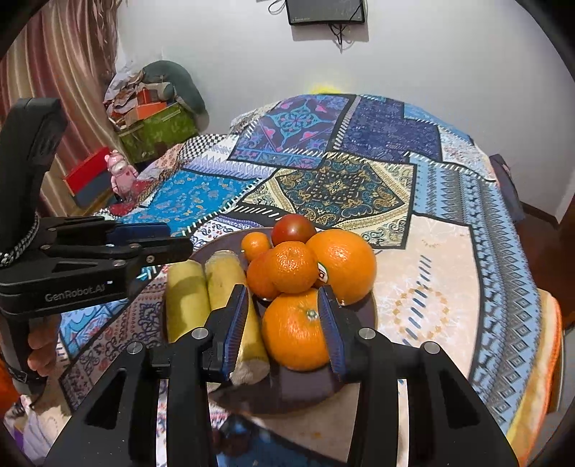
sensor-to-large orange at column 295, row 331 distance (millimetres): 140
Euclidean the large orange at column 295, row 331–the patchwork cloth at column 449, row 287 (millimetres): 155
straight-line distance the dark brown plate at column 370, row 313 to the spot at column 279, row 373 (millimetres): 94
the dark brown plate at column 370, row 313 depth (millimetres): 178
depth at the small mandarin at column 255, row 246 (millimetres): 213
